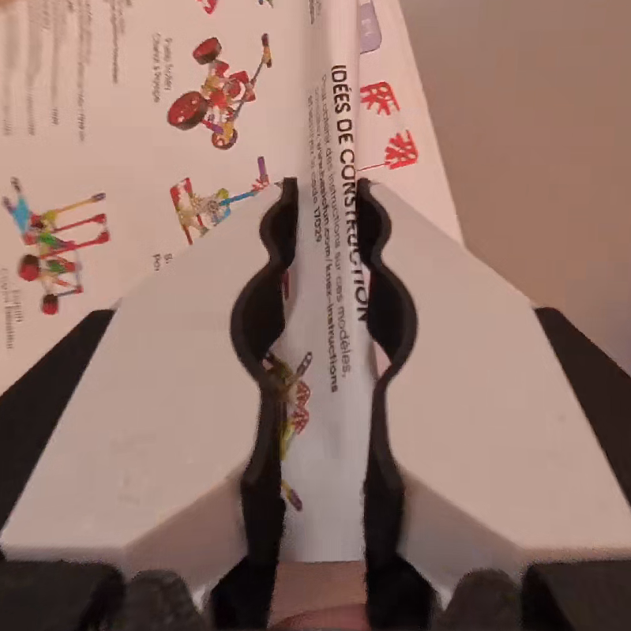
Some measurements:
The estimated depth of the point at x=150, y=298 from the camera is 97 mm.
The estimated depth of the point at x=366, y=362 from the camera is 141 mm.
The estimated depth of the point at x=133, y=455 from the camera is 75 mm.
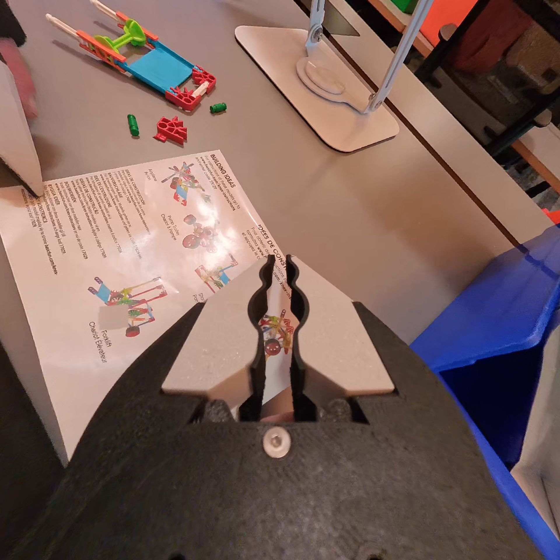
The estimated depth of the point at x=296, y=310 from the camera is 109 mm.
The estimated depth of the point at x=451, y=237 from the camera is 291 mm.
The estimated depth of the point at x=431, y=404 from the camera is 60 mm.
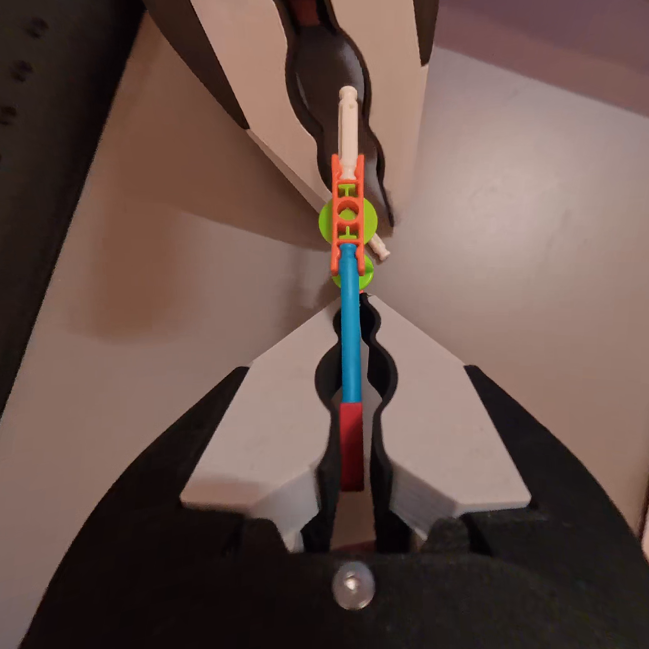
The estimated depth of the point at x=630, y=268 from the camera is 168 mm.
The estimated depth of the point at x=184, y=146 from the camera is 195 mm.
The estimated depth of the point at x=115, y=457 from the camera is 184 mm.
